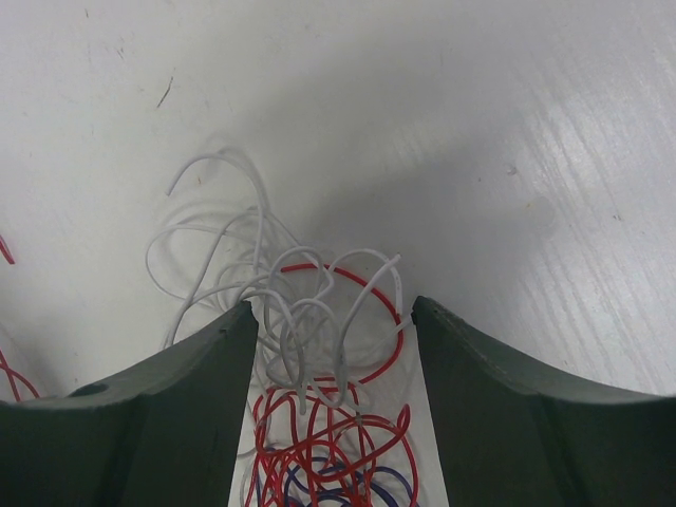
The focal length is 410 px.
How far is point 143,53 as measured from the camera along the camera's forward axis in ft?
0.524

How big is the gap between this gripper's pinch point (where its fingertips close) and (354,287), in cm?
1.2

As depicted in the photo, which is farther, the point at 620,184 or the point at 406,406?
the point at 406,406

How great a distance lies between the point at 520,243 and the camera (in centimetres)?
13.4

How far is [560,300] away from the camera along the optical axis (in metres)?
0.135

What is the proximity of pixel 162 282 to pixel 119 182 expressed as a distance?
1.86 inches

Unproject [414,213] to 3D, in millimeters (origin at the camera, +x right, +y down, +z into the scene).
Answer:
(26, -16, 143)

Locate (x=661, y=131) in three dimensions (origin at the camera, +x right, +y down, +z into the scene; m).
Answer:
(0.092, -0.036, 0.116)

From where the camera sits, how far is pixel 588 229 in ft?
0.417

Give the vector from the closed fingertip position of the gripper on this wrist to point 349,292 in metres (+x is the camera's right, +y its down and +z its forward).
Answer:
(0.005, -0.005, 0.008)

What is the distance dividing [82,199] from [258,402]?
122mm

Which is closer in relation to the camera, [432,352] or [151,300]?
[432,352]

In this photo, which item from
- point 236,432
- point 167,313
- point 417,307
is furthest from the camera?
point 167,313

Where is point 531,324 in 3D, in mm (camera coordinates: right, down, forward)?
(66, 22, 139)

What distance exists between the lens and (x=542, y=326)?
0.454ft

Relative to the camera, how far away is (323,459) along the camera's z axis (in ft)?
0.578

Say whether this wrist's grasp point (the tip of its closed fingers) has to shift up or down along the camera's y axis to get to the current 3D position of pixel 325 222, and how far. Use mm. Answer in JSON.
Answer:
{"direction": "up", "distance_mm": 31}

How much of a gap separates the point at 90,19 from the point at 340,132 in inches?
4.50

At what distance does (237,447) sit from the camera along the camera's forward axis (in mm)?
119

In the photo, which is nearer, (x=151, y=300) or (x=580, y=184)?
(x=580, y=184)

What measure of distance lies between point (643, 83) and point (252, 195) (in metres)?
0.130

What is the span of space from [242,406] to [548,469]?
0.091 m

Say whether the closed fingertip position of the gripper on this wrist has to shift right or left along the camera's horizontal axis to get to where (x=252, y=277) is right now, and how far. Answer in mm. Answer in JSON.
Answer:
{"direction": "left", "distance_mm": 34}

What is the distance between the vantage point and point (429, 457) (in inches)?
6.46

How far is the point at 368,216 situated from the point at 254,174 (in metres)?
0.047

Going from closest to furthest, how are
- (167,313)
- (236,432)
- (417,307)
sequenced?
(236,432)
(417,307)
(167,313)

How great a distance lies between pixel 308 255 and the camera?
159 millimetres
